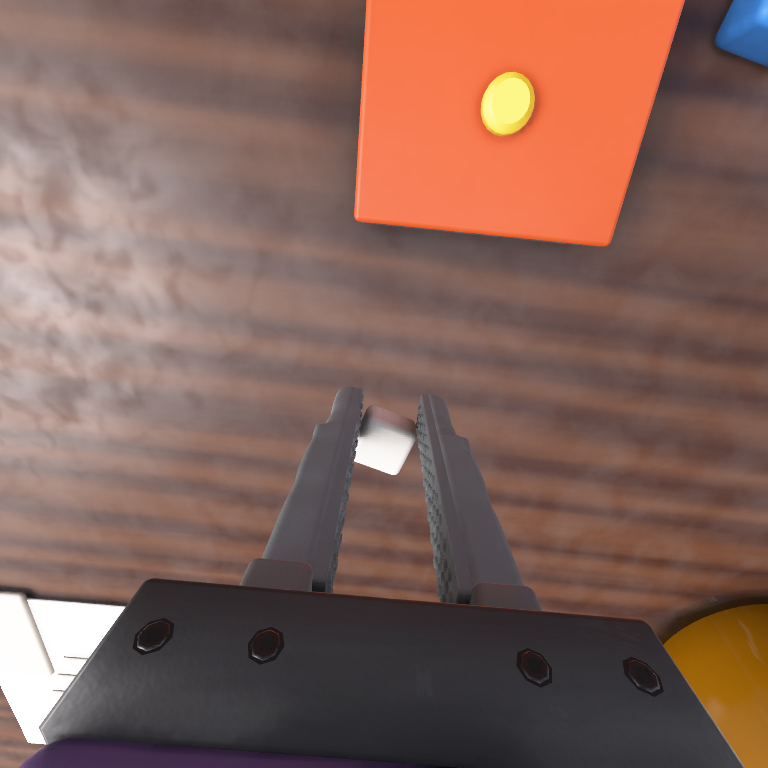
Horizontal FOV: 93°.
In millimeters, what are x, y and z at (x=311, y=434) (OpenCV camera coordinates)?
(-65, 45, 323)

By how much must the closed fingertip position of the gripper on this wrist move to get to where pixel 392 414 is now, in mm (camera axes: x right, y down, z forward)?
(1, 3, -4)

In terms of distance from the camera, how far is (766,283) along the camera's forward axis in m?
0.268

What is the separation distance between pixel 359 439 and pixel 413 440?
0.076 ft

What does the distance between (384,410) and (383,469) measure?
0.026 m

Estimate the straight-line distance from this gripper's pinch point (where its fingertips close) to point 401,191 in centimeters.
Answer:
13.4

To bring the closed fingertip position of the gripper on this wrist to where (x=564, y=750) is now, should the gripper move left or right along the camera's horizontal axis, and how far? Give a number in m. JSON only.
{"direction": "right", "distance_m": 0.018}

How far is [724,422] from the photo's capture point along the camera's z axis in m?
0.311

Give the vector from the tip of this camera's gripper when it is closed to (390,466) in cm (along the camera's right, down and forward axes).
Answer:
(0.0, 2.6, -0.7)

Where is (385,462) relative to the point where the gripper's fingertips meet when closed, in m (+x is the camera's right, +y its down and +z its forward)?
(-0.002, 0.024, -0.008)

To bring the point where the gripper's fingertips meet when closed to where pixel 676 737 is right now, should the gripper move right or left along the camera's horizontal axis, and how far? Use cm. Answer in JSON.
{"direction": "right", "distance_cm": 3.3}

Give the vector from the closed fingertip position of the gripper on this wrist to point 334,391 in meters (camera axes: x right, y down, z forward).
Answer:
(-0.045, -0.004, 0.139)

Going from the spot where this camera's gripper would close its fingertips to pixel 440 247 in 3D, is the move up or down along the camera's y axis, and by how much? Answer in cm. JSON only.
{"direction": "up", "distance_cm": 11.0}

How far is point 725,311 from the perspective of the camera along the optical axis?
27.6cm

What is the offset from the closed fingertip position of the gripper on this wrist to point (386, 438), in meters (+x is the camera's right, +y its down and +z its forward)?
(-0.002, 0.013, -0.012)

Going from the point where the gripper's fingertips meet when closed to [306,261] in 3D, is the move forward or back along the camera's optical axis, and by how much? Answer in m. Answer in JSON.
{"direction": "forward", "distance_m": 0.100}

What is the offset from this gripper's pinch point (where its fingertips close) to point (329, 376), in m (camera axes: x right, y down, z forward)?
(-0.048, -0.017, 0.134)

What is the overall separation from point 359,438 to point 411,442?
2.2cm

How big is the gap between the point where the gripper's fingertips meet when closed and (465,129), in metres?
0.163

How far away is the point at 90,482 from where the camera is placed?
1.141ft
